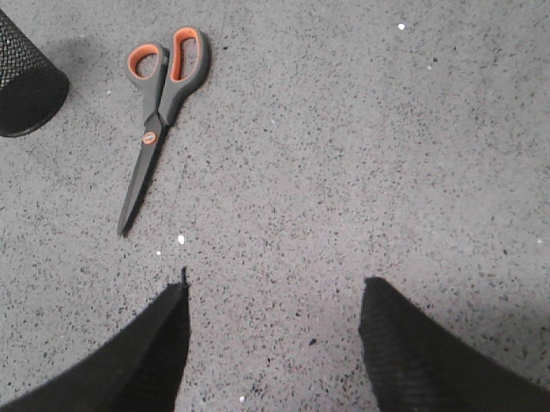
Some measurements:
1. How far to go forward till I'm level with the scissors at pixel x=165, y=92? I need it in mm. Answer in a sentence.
The approach depth from the fingertips to the scissors at pixel x=165, y=92 is about 261 millimeters.
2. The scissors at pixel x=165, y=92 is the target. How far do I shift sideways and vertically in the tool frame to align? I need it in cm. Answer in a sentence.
Aligning the claw with the scissors at pixel x=165, y=92 in gripper coordinates takes 9.0 centimeters left and 2.9 centimeters up.
